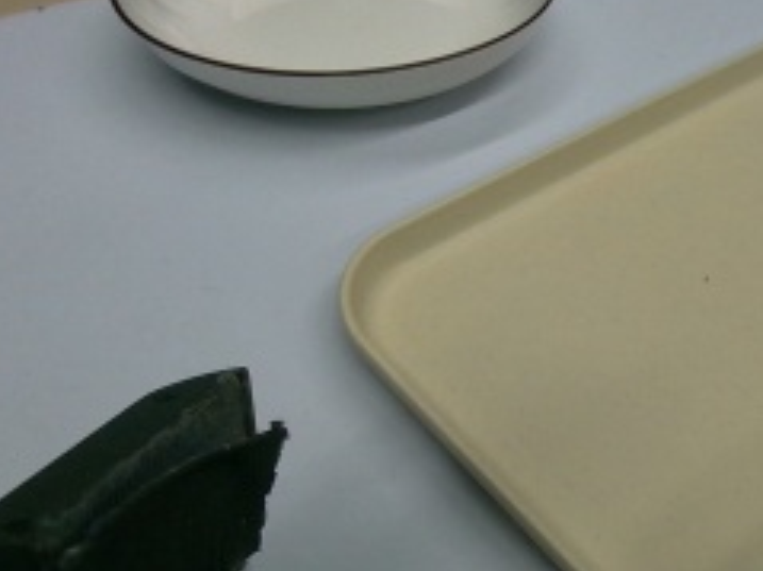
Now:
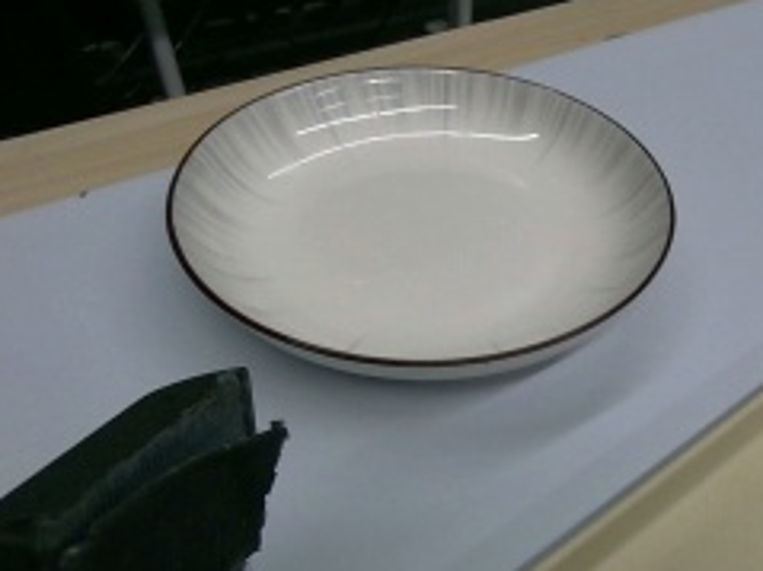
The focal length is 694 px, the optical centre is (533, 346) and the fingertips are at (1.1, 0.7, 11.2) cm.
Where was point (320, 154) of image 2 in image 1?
out of view
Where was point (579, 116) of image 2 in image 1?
out of view
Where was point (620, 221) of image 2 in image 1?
out of view
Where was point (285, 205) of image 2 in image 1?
[221, 7]
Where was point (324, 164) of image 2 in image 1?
out of view
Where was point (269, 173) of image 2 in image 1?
out of view
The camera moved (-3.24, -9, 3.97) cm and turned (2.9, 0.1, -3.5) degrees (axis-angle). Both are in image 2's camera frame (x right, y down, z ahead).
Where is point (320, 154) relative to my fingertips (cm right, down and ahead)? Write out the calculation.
In image 1: out of view, so can't triangulate
Depth ≈ 29.6 cm
Right of the camera = (x - centre x) * depth / focal length = (320 - 533) * 29.6 / 694 = -9.1 cm
Down from the camera = (y - centre y) * depth / focal length = (154 - 346) * 29.6 / 694 = -8.2 cm
Offset = (right, down, depth) - fingertips = (-9.1, -8.2, 29.6) - (1.1, 0.7, 11.2) = (-10.2, -8.9, 18.4) cm
Between the fingers? no
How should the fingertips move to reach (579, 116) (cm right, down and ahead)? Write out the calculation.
In image 1: out of view, so can't triangulate
Depth ≈ 30.6 cm
Right of the camera = (x - centre x) * depth / focal length = (579 - 533) * 30.6 / 694 = 2.0 cm
Down from the camera = (y - centre y) * depth / focal length = (116 - 346) * 30.6 / 694 = -10.1 cm
Offset = (right, down, depth) - fingertips = (2.0, -10.1, 30.6) - (1.1, 0.7, 11.2) = (0.9, -10.8, 19.4) cm
Between the fingers? no
